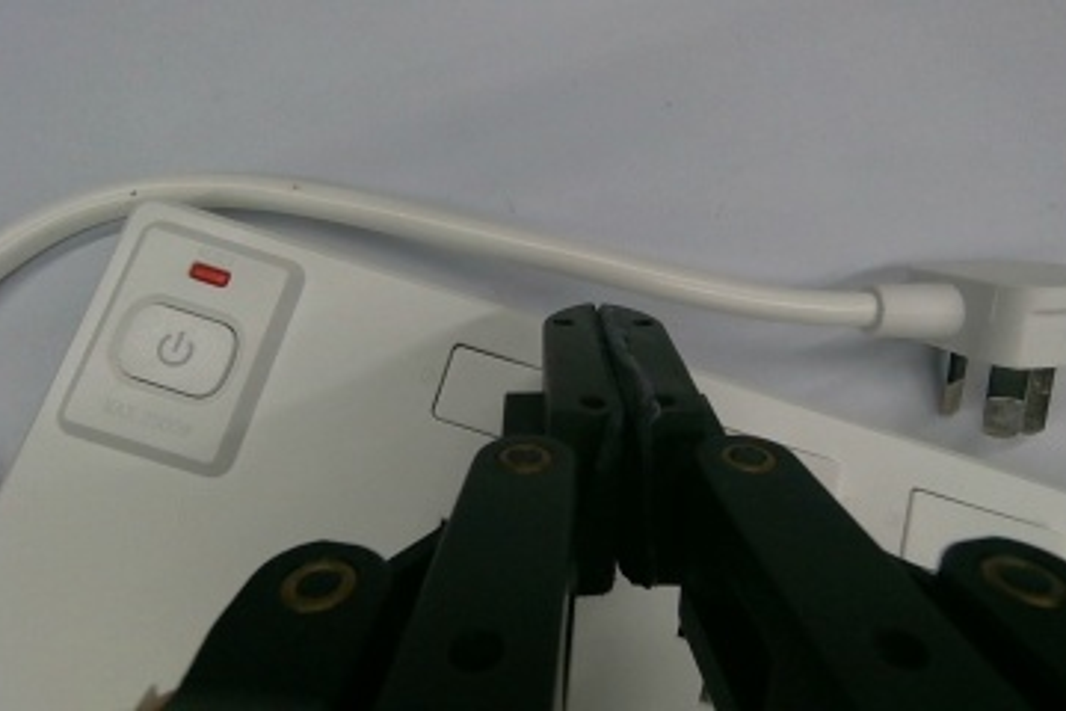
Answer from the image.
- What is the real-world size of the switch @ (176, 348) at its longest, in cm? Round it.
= 2
